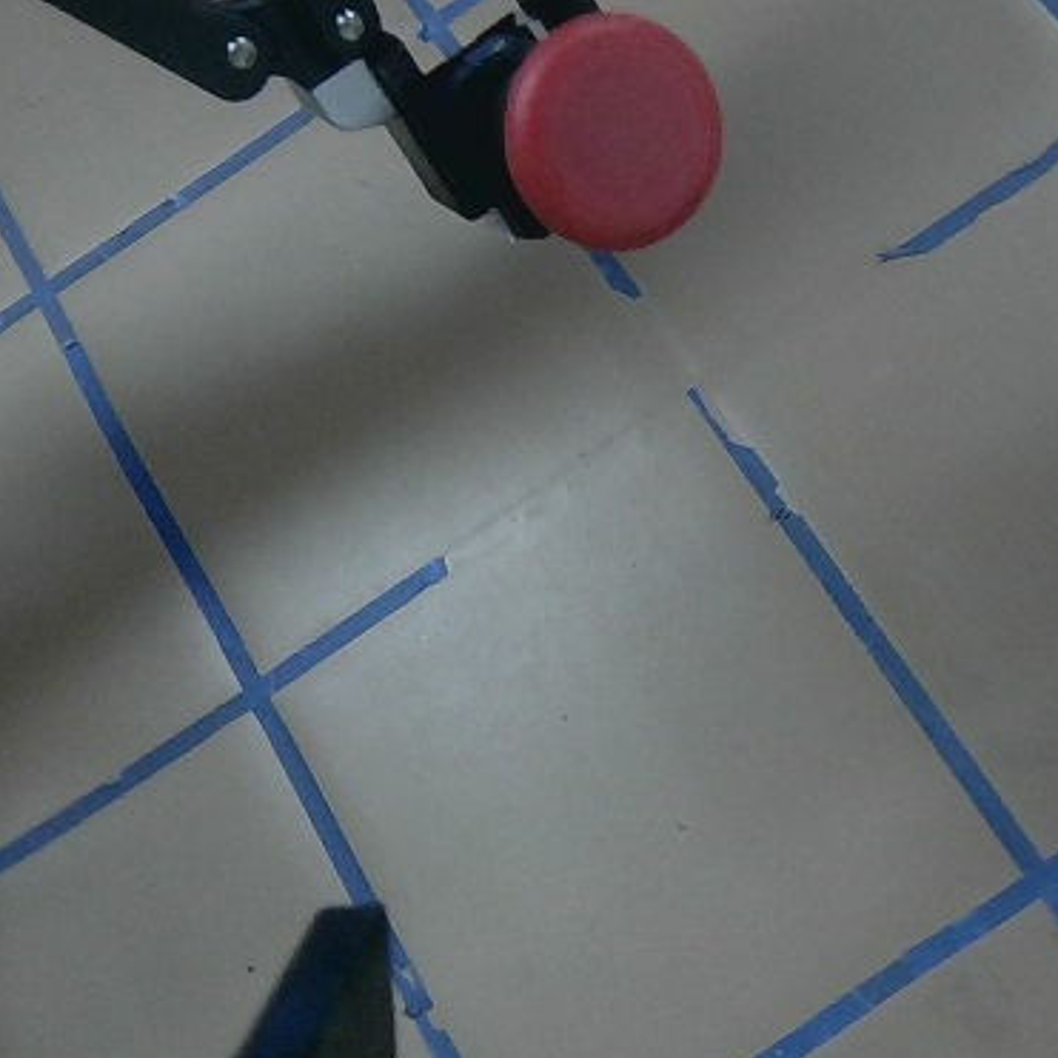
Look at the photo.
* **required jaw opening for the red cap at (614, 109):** 3.8 cm.
